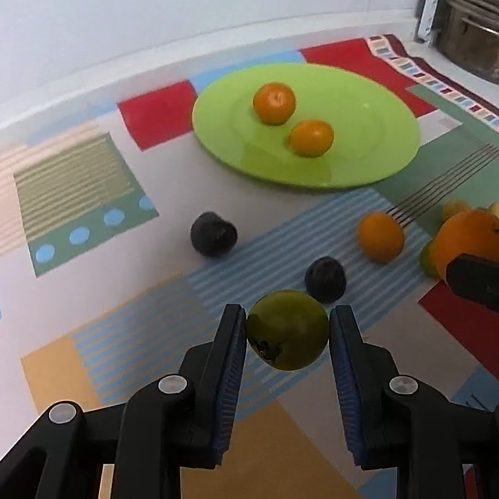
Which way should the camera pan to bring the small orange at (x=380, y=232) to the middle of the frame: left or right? right
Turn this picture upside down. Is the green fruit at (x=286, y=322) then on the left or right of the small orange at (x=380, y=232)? right
